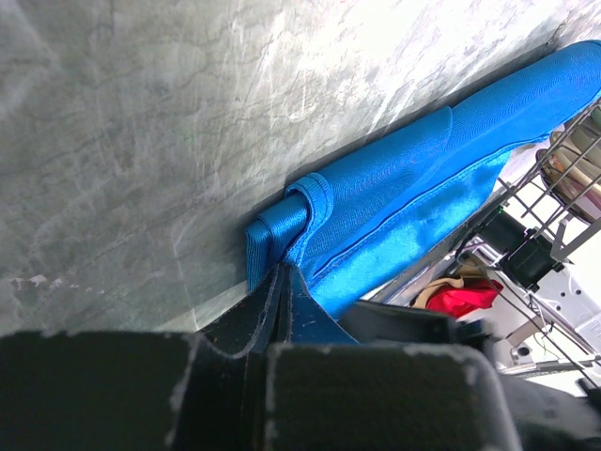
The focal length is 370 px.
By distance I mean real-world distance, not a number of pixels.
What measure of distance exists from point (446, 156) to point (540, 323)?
3.263ft

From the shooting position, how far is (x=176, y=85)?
6.5cm

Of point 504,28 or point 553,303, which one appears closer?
point 504,28

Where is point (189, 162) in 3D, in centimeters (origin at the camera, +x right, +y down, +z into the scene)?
(-2.4, -1.4, 8.1)

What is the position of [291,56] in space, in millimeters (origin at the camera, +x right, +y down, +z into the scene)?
(-2, -37, 80)

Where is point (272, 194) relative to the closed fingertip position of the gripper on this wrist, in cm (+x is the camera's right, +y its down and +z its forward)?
(-0.2, -2.8, -3.5)

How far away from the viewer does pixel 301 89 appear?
90 mm

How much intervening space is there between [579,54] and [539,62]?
0.088 ft

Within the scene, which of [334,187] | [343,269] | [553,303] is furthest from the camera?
[553,303]

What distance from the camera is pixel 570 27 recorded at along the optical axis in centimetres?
21.2

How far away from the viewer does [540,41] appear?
19.2 cm

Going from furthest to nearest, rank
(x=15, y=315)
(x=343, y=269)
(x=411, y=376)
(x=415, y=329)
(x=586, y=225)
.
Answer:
(x=586, y=225) > (x=415, y=329) > (x=343, y=269) > (x=15, y=315) > (x=411, y=376)

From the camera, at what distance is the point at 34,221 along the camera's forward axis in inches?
2.55

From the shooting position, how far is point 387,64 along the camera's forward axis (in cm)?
10.8

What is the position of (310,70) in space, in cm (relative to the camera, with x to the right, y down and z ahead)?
(0.3, -3.7, 8.7)

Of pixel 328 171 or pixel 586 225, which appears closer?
pixel 328 171

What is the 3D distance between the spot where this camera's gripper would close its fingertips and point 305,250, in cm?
1.6

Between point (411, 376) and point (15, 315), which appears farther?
point (15, 315)

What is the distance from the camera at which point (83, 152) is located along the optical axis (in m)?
0.062

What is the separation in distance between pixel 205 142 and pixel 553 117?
0.215 m

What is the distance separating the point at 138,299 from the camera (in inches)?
4.09

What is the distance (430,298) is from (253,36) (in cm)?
102.9

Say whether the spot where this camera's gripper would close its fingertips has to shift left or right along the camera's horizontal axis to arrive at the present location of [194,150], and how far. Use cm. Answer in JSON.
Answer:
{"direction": "left", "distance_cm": 1.7}

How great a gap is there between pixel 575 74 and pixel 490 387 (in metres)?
0.231

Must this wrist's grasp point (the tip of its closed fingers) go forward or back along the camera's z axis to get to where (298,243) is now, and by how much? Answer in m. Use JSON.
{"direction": "back", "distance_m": 0.024}

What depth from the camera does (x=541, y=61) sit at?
191 mm

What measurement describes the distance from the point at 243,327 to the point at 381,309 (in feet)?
0.579
